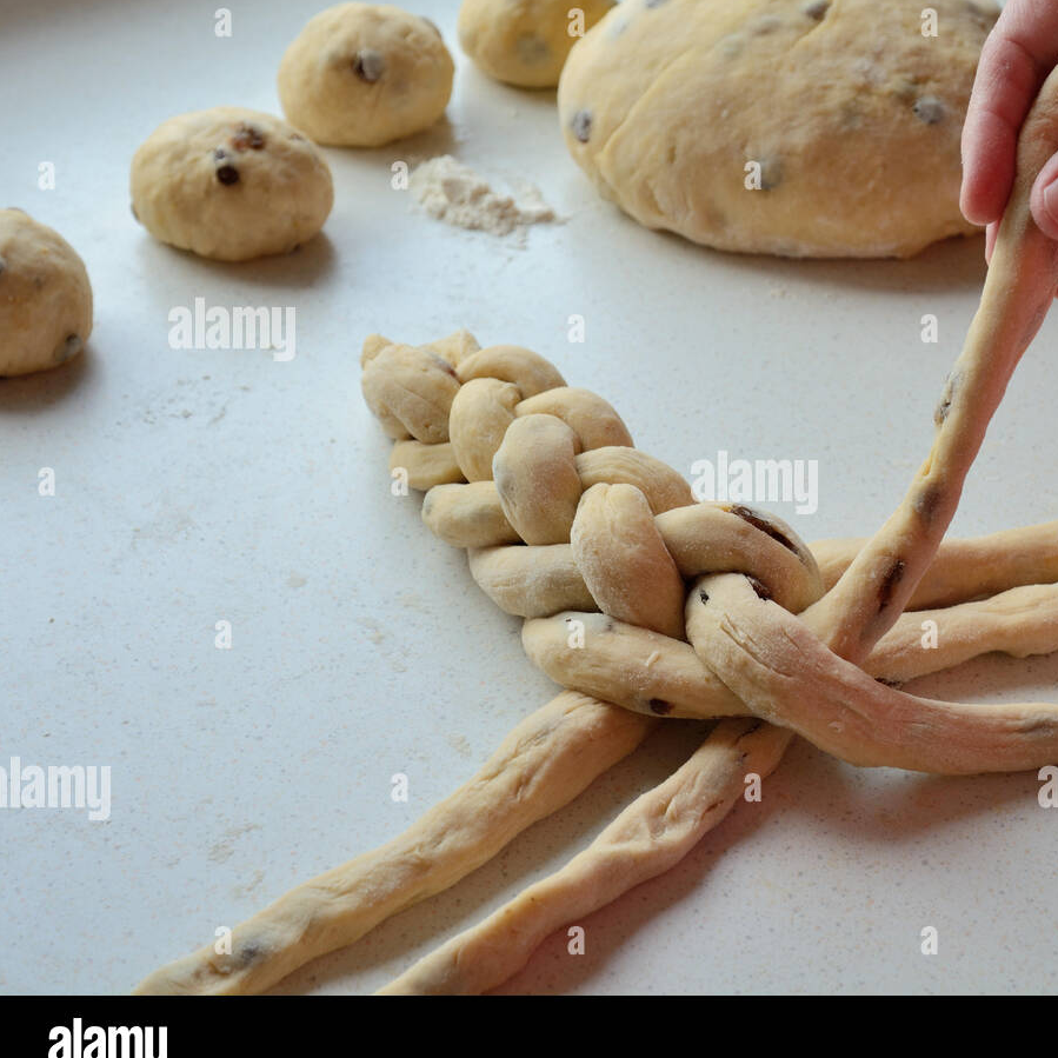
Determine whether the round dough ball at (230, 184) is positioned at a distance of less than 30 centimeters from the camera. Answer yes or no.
No
